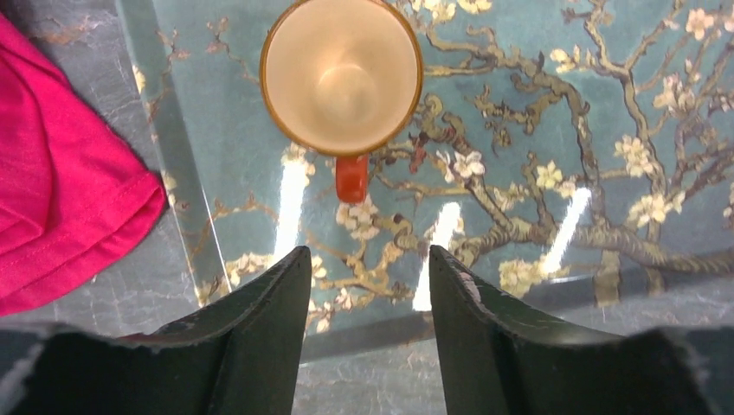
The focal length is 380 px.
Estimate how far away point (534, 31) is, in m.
0.199
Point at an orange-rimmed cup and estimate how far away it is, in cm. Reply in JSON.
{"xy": [340, 56], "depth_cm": 14.5}
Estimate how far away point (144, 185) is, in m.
0.200
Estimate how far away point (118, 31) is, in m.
0.198
